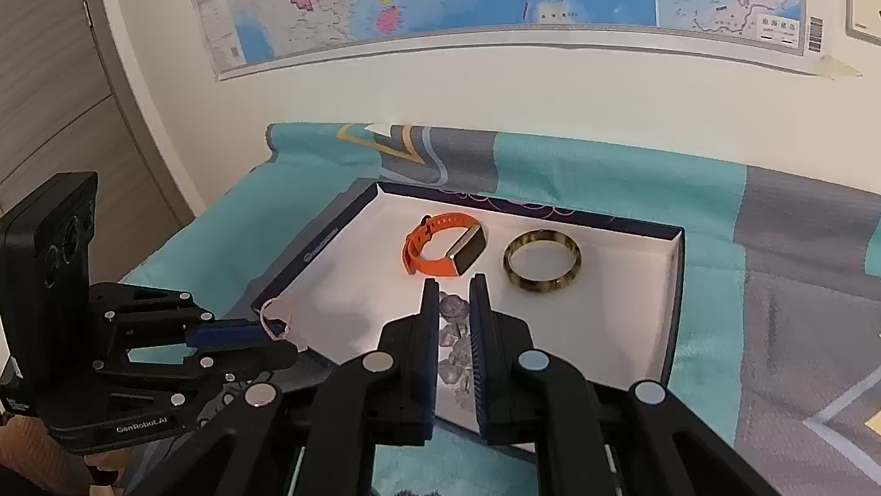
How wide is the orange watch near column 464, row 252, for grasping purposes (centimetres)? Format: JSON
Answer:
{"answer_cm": 6.9}
